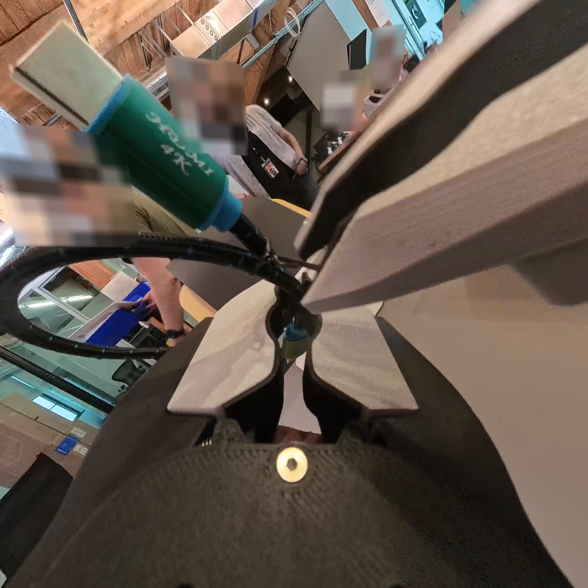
Checking the spot at (189, 233) against the spot at (166, 558), the farther from the camera turns out to be the spot at (189, 233).
In this image, the depth of the spot at (423, 149) is roughly 6.4 cm.
From the lens, the spot at (32, 306) is about 362.7 cm away.
Measured in 3D, the distance from the spot at (189, 233) to the spot at (301, 10) is 658.9 cm.
